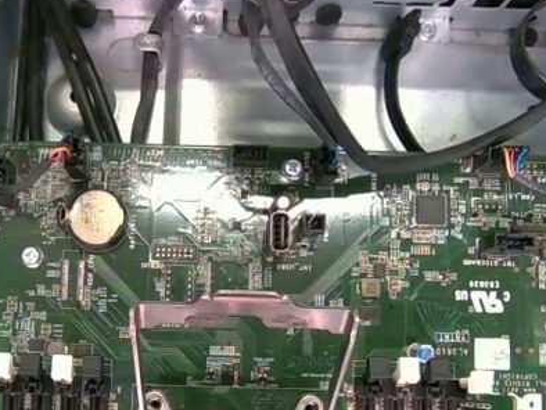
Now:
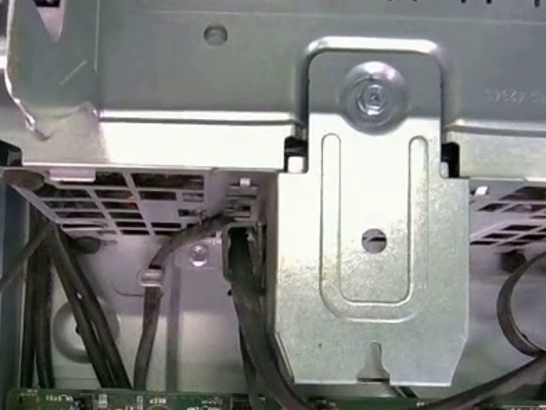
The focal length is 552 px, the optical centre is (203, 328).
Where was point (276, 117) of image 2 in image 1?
out of view
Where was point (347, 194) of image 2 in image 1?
out of view
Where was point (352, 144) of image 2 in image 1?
out of view
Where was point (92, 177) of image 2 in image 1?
out of view
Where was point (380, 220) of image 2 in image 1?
out of view
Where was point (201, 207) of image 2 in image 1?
out of view
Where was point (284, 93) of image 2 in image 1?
out of view
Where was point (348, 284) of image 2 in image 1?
out of view
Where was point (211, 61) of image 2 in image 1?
out of view
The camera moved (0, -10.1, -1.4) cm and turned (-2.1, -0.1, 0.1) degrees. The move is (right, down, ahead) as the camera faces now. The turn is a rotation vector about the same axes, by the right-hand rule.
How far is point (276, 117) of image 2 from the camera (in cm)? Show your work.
Match in image 1: out of view, so can't triangulate
Estimated depth ≈ 13.8 cm
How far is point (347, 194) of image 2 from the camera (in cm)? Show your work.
Match in image 1: out of view, so can't triangulate
Estimated depth ≈ 13.7 cm
